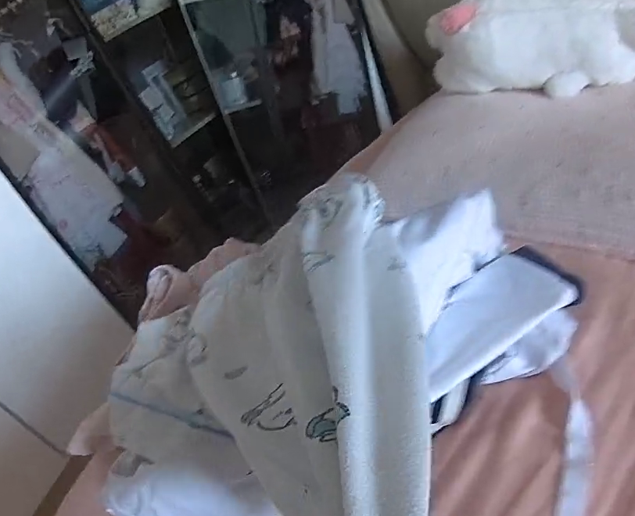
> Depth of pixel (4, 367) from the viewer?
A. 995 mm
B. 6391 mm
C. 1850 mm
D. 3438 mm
A
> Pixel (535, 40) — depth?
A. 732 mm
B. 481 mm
B
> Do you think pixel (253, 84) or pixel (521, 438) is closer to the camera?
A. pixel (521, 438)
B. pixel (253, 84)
A
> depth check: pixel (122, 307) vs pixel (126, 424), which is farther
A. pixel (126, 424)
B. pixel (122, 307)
B
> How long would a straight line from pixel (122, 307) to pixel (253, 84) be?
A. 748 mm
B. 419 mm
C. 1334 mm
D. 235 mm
A
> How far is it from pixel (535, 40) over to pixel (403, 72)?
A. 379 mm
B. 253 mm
A
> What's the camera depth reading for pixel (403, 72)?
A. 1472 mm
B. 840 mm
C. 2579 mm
B
